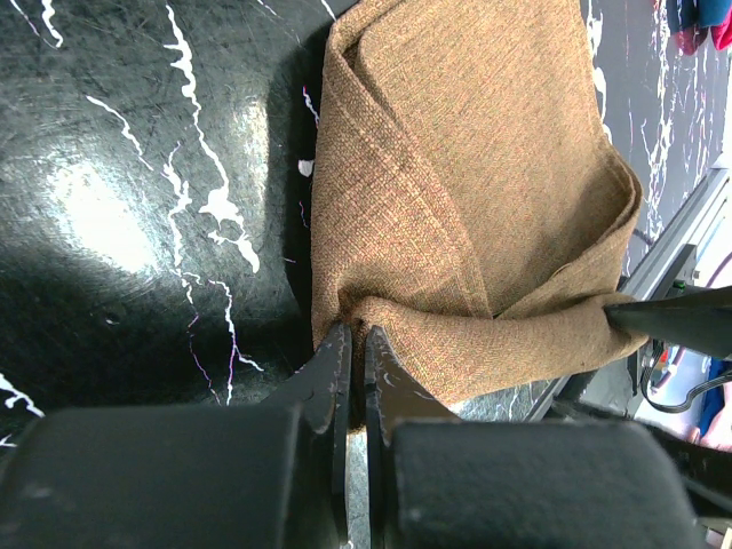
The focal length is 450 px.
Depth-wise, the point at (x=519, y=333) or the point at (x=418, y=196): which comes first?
the point at (x=418, y=196)
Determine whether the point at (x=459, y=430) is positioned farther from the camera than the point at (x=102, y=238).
no
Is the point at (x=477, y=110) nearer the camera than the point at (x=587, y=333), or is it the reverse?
the point at (x=477, y=110)
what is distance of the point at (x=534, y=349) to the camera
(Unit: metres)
0.203 m
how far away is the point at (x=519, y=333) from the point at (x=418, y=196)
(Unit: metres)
0.087 m
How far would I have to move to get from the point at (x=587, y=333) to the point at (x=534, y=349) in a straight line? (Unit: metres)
0.057 m
